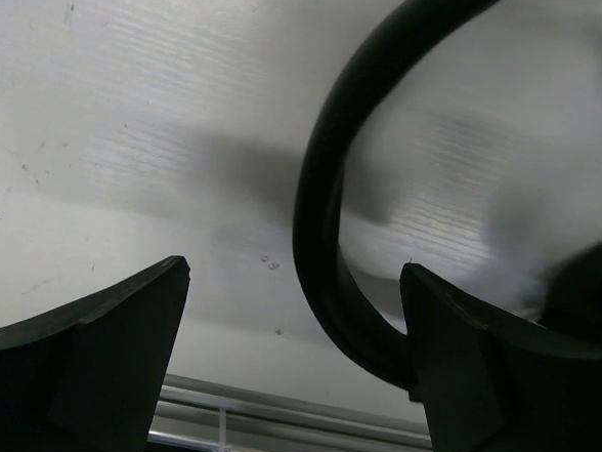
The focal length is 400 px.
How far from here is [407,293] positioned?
137mm

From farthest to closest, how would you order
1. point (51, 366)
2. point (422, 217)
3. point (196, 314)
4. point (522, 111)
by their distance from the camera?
point (196, 314) > point (422, 217) > point (522, 111) > point (51, 366)

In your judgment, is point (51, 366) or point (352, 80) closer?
point (51, 366)

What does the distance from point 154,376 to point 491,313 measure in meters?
0.10

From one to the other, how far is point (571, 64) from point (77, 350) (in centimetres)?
17.0

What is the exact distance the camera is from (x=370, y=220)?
0.17m

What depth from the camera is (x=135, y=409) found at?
110 millimetres

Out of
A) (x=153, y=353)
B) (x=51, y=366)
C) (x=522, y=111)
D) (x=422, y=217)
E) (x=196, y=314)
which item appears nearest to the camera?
(x=51, y=366)

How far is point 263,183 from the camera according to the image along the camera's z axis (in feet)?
0.52

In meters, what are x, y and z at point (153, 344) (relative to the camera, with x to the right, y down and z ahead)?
(-0.044, 0.036, 0.122)

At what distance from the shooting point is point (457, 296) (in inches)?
4.10

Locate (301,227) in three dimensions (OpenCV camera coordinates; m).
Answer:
(0.000, 0.000, 0.131)

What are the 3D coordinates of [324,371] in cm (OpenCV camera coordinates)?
(1.2, 7.5, 20.9)

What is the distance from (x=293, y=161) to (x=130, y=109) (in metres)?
0.06

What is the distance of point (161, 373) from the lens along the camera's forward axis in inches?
5.07

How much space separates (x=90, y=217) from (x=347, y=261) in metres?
0.11

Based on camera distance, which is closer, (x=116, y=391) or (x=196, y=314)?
(x=116, y=391)

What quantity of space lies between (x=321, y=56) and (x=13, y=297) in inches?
6.92

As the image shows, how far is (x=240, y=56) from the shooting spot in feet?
0.45

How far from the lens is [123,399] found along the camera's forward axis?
0.340 ft

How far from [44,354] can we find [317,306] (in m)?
0.09

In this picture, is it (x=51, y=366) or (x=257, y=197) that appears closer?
(x=51, y=366)

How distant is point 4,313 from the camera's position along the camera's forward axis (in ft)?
0.63
